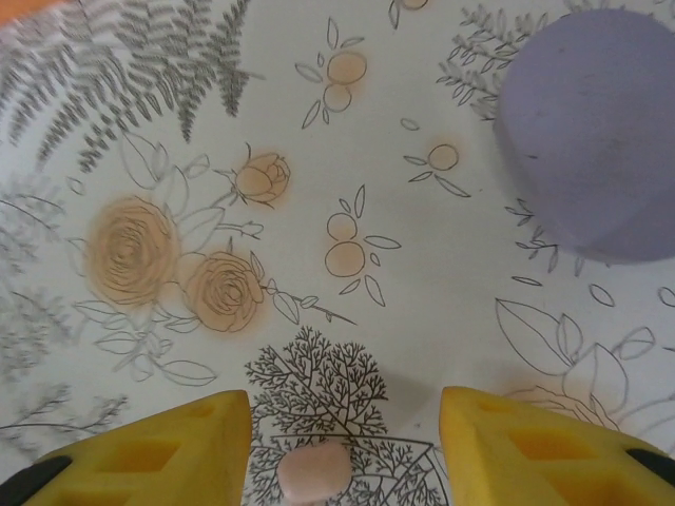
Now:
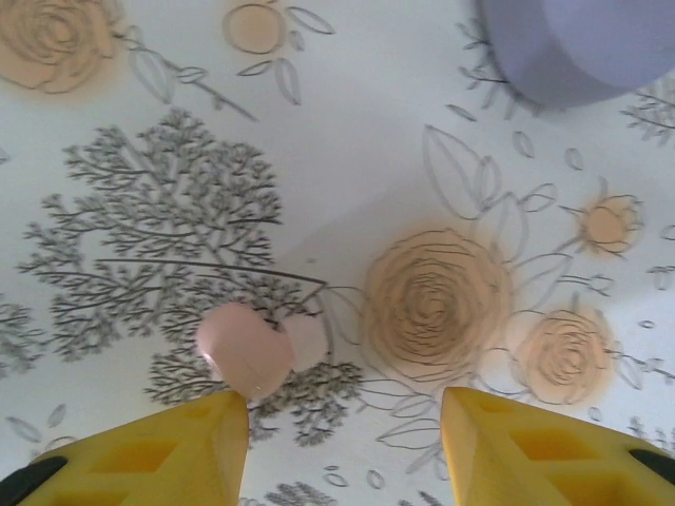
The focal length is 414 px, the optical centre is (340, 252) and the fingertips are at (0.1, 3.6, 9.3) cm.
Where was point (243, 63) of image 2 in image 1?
[341, 285]
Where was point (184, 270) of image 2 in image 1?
[325, 440]
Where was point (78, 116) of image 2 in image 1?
[249, 343]
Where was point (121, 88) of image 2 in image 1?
[269, 319]
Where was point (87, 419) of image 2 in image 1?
out of view
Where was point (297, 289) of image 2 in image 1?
[410, 450]
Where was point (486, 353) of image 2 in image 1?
out of view
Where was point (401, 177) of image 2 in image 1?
[481, 347]
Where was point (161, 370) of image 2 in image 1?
out of view
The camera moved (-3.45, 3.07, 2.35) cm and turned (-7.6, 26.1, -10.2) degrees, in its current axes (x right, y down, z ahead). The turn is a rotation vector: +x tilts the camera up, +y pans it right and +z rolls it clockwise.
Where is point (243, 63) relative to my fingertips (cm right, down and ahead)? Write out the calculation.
Match in image 1: (341, 285)
Lens distortion: small
With the camera's turn undone = (341, 285) rotated by (7.6, -26.1, 10.2) degrees = (138, 211)
Parallax in y = 211 − 63 = 148 px
Pixels from centre = 211 − 252 = -41 px
Depth = (focal length × move down − pixels from centre × move ahead) ÷ parallax = (414 × 3.07 − (-41) × 2.35) ÷ 148 = (1270.98 − (-96.35)) ÷ 148 = 1367.33 ÷ 148 = 9.2 cm
Right of the camera = (x − centre x) × depth ÷ focal length = (243 − 340) × 9.2 ÷ 414 = -2.2 cm
Down from the camera = (y − centre y) × depth ÷ focal length = (63 − 252) × 9.2 ÷ 414 = -4.2 cm
Offset = (right, down, depth) − fingertips = (-2.2, -4.2, 9.2) − (0.1, 3.6, 9.3) = (-2.3, -7.8, -0.1) cm
Is that point where the fingertips would close? no
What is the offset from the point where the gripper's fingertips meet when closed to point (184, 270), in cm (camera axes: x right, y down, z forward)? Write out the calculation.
Match in image 1: (325, 440)
Lens distortion: small
With the camera's turn undone = (325, 440) rotated by (7.6, -26.1, 10.2) degrees = (92, 375)
Parallax in y = 375 − 270 = 105 px
Pixels from centre = 375 − 252 = 123 px
Depth = (focal length × move down − pixels from centre × move ahead) ÷ parallax = (414 × 3.07 − 123 × 2.35) ÷ 105 = (1270.98 − 289.05) ÷ 105 = 981.93 ÷ 105 = 9.4 cm
Right of the camera = (x − centre x) × depth ÷ focal length = (184 − 340) × 9.4 ÷ 414 = -3.5 cm
Down from the camera = (y − centre y) × depth ÷ focal length = (270 − 252) × 9.4 ÷ 414 = 0.4 cm
Offset = (right, down, depth) − fingertips = (-3.5, 0.4, 9.4) − (0.1, 3.6, 9.3) = (-3.6, -3.2, 0.1) cm
Is that point where the fingertips would close? no
